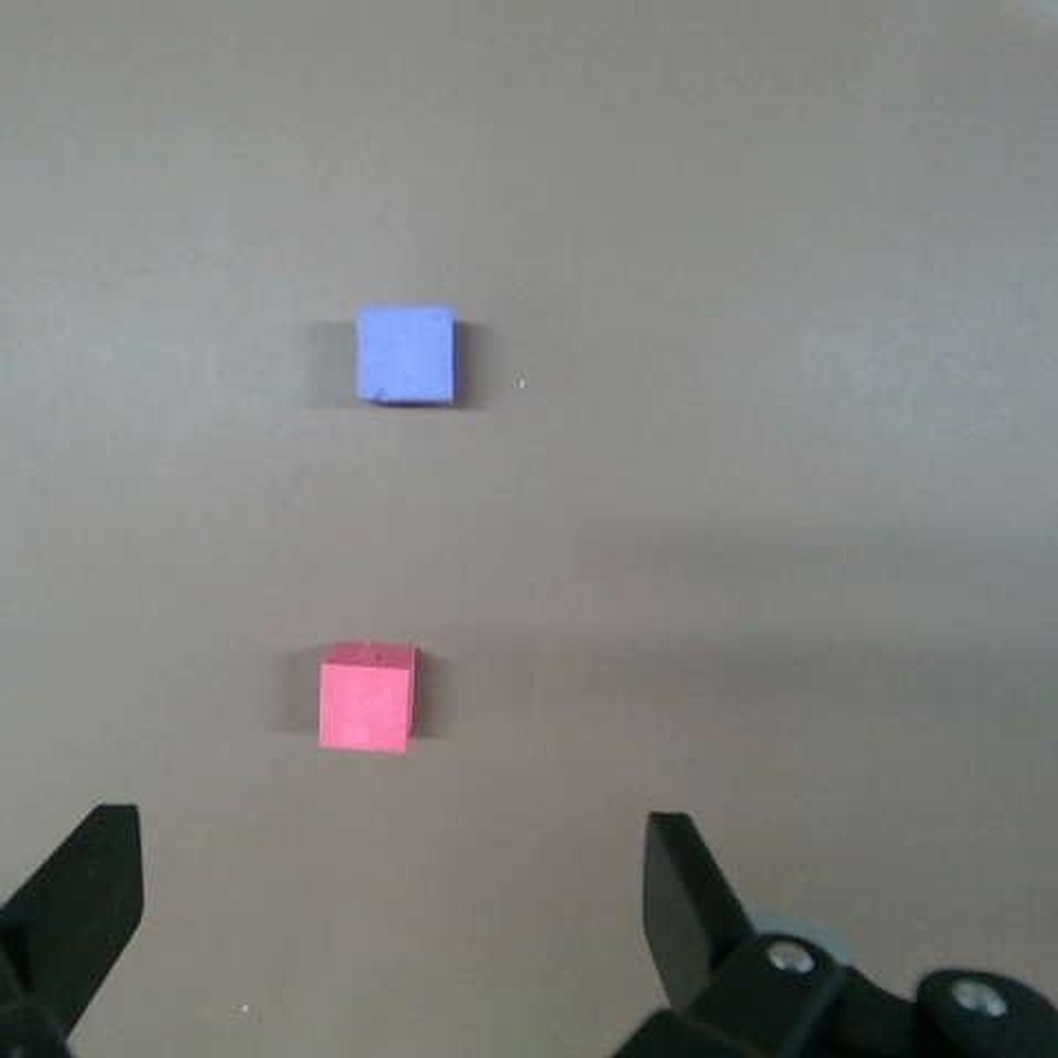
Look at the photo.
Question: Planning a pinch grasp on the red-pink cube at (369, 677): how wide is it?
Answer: 6.1 centimetres

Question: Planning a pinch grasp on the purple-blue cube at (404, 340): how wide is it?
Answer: 6.0 centimetres

